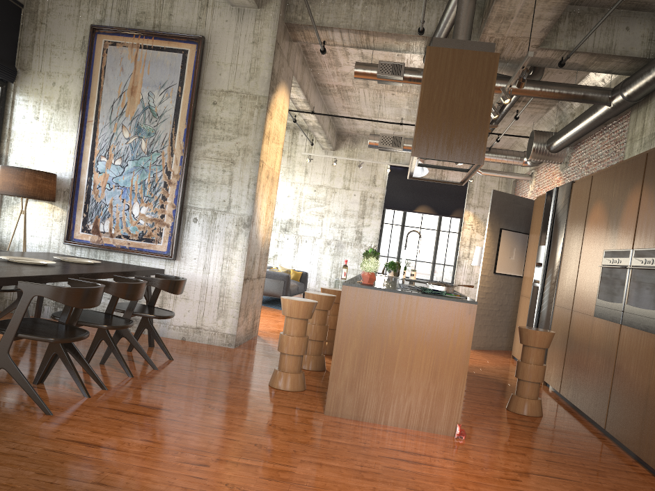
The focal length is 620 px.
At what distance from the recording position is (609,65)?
8.85m

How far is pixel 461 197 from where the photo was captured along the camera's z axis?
1922cm

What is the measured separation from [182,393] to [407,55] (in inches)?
315

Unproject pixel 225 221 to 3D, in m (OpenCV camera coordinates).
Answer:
(-1.42, -0.33, 8.57)

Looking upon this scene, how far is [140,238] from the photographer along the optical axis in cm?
863

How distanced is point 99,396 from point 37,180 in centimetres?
406

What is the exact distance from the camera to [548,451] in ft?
18.2

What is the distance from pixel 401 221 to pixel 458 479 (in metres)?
15.3

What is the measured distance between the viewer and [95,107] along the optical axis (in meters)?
8.74

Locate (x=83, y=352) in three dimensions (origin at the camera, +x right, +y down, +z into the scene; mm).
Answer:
(-2763, 1220, 6929)

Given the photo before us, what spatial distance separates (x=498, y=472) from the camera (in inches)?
188

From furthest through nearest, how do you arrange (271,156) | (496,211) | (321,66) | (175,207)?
(321,66) → (496,211) → (271,156) → (175,207)

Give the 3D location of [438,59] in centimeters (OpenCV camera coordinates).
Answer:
(102, -171, 576)

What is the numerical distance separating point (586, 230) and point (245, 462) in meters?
5.80

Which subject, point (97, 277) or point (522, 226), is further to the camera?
point (522, 226)

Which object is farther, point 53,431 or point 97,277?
point 97,277

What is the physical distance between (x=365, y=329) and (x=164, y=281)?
7.63ft

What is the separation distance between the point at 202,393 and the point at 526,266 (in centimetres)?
738

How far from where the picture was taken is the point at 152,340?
7.80 meters

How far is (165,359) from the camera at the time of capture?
23.5 feet

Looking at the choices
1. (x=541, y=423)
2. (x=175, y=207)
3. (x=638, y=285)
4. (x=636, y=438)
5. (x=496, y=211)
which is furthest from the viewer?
(x=496, y=211)

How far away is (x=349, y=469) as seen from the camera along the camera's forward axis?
4387 mm
